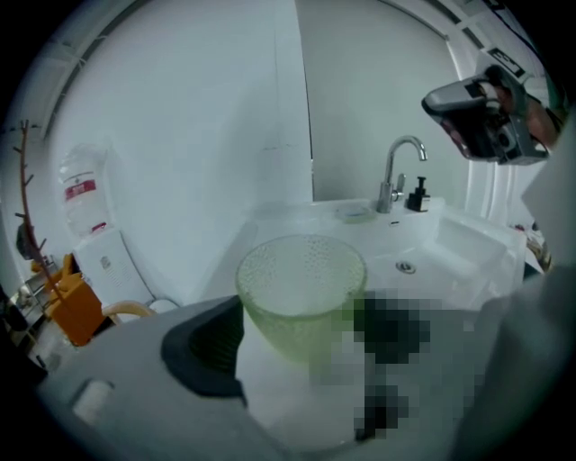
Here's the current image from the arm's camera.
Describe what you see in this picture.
A gripper is at a pale green translucent bowl in a white room, with a white sink, a curved metal faucet and a dark soap dispenser behind it and a water dispenser off to the left.
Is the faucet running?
No, it isn't.
I want to know how far the point at (319, 116) is from the camera. Give it in m. Leave out the unit.
0.560
Tell which is farther away: the point at (351, 110) or the point at (206, 150).
point at (351, 110)
Check if the chrome faucet at (385, 196) is closer to camera than the point at (205, 245). Write 1 for yes and 0 for no.
1
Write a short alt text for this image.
Wide-angle view of a gripper at a light green bowl near a white sink.
Please tell me the depth of the point at (242, 166) as seen from the camera. Give it in m. Leave out the unit.
0.455
